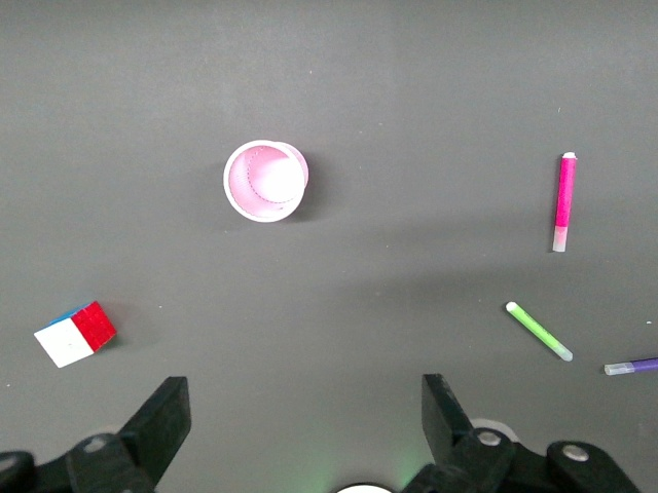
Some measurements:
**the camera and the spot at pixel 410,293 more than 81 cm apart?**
nope

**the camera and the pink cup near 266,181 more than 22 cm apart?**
yep

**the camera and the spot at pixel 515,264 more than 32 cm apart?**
yep

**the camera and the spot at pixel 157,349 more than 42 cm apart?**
yep

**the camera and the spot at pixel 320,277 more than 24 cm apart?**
yep

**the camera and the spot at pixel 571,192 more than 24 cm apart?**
yep

